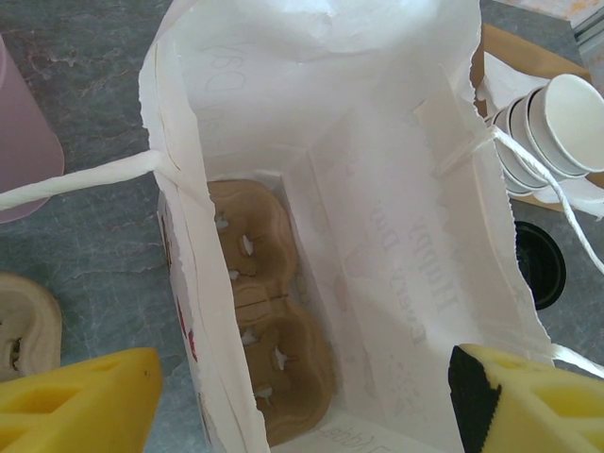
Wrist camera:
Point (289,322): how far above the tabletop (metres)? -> 0.038 metres
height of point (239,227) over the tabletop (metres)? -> 0.021 metres
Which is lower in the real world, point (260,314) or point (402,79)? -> Point (260,314)
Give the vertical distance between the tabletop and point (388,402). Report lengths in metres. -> 0.119 metres
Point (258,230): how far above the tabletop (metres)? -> 0.030 metres
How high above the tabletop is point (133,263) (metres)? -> 0.000 metres
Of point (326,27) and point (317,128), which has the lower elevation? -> Point (317,128)
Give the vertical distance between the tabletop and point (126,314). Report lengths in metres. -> 0.000 metres
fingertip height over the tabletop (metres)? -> 0.256 metres
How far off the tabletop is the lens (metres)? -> 0.348 metres
